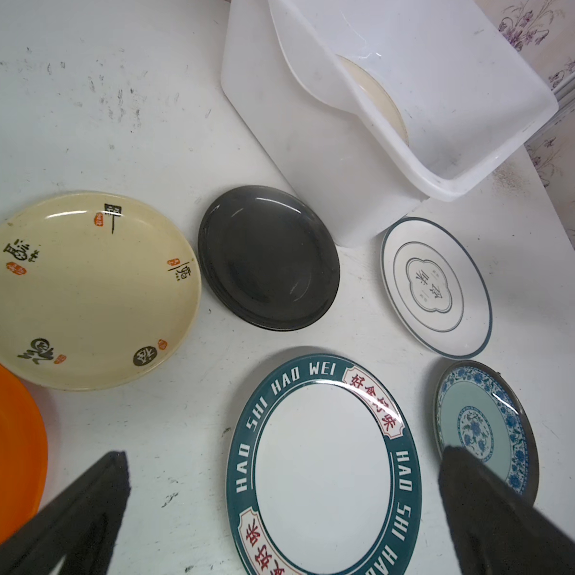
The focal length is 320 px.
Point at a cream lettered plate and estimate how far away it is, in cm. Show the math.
Pixel: (84, 288)
Endpoints: (68, 195), (101, 388)
Span in the image = sqrt((101 - 68)^2 + (388 - 195)^2) = 196 px
Real span: about 14.9 cm
Distance = focal length * real span / span in the image = 320 * 14.9 / 196 = 24.3 cm
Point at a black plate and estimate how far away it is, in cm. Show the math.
Pixel: (266, 246)
Endpoints: (214, 203), (324, 313)
Span in the image = sqrt((324 - 214)^2 + (313 - 203)^2) = 156 px
Real span: about 14.8 cm
Distance = focal length * real span / span in the image = 320 * 14.8 / 156 = 30.4 cm
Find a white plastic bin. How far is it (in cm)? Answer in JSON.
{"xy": [473, 102], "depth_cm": 53.6}
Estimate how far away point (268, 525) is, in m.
0.245
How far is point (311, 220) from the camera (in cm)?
35.9
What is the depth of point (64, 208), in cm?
26.2
